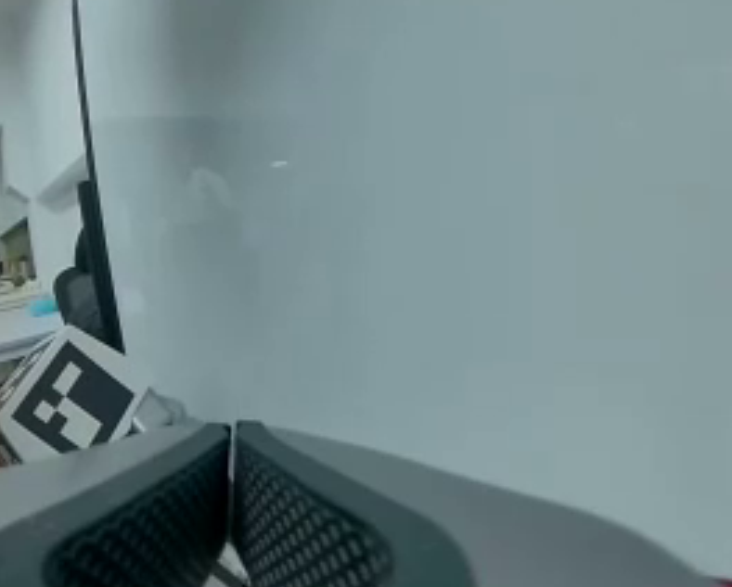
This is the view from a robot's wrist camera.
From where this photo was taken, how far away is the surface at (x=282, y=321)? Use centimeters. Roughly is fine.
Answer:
24 centimeters.
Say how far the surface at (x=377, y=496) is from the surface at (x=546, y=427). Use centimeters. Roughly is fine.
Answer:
10 centimeters.
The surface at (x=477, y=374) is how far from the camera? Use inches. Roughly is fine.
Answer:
7 inches.
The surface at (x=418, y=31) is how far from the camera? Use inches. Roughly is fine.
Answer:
6 inches.
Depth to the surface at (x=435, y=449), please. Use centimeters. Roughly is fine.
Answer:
19 centimeters.
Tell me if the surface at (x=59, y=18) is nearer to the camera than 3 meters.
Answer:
Yes.
